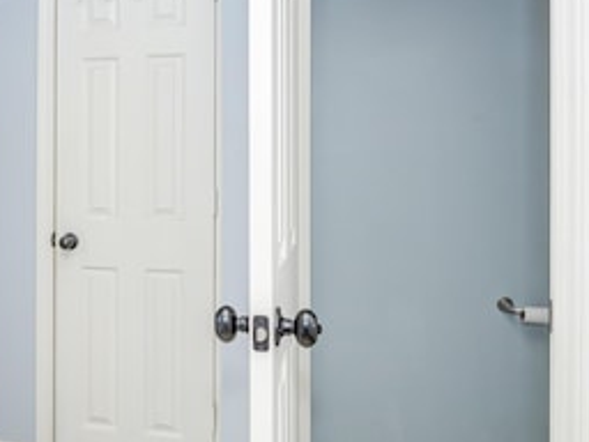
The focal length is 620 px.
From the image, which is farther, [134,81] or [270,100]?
[134,81]

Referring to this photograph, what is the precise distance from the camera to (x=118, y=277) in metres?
2.32

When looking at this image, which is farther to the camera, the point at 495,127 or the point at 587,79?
the point at 495,127

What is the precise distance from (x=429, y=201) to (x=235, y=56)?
2.75 ft

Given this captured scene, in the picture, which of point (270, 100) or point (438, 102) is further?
point (438, 102)

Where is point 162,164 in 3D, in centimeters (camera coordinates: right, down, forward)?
(-51, -22, 228)

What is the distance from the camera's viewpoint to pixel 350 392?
229 centimetres

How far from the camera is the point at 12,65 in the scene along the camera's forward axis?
225 centimetres

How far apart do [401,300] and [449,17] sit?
957 millimetres

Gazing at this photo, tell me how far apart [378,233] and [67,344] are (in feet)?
4.10

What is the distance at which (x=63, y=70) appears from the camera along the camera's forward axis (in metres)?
2.25

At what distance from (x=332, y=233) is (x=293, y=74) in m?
0.83

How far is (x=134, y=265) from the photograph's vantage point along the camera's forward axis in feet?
7.57

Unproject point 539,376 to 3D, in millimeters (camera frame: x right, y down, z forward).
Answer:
(746, 489, 2286)

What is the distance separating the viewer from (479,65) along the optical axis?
86.3 inches

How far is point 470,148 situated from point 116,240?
1286 mm

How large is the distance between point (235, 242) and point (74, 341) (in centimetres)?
94

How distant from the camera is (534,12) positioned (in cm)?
218

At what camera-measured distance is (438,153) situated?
87.2 inches

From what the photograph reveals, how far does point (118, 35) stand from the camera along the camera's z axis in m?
2.24

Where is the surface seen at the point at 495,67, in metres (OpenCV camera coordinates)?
(0.62, -0.51, 2.19)
